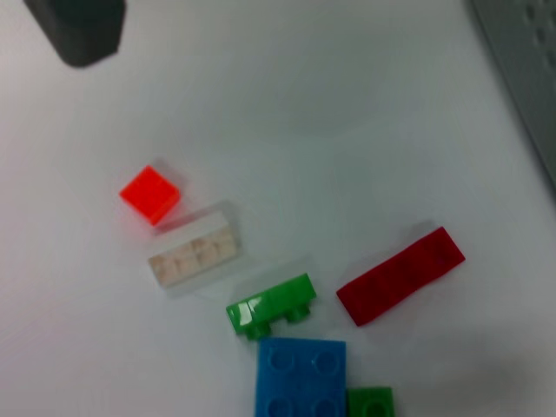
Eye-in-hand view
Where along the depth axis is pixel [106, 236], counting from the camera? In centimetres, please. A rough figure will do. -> 20 cm
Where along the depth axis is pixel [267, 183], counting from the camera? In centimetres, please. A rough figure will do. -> 21 cm
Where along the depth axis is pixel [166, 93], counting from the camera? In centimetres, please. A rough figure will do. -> 22 cm
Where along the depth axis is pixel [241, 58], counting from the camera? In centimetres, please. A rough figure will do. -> 23 cm
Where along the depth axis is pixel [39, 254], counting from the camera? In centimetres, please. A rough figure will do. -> 19 cm
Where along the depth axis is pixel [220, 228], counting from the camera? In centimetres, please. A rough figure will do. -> 20 cm
